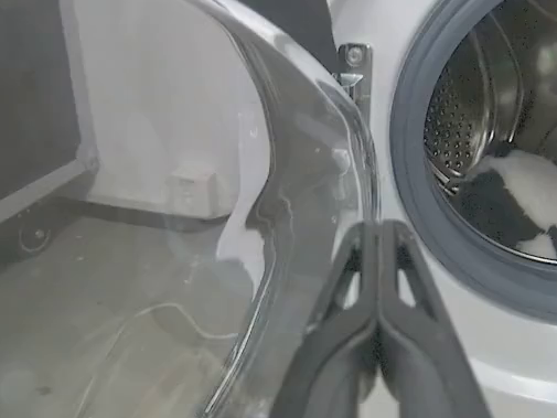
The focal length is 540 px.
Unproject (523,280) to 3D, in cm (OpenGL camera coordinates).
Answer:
(23.1, -7.0, -48.2)

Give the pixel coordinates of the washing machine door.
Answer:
(12, 151)

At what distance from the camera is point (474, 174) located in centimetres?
65.1

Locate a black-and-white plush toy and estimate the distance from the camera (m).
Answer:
[531,203], 0.613 m

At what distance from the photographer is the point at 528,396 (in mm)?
482

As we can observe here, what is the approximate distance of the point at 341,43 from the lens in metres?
0.429

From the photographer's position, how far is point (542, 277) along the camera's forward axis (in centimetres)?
49.0

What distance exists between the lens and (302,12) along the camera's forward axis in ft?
1.092

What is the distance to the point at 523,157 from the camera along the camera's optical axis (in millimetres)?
638

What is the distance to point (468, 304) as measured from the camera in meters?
0.486

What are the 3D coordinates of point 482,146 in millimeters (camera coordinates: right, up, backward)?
(287, 89, -730)

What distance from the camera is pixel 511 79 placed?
72.8cm

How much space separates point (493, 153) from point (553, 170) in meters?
0.082
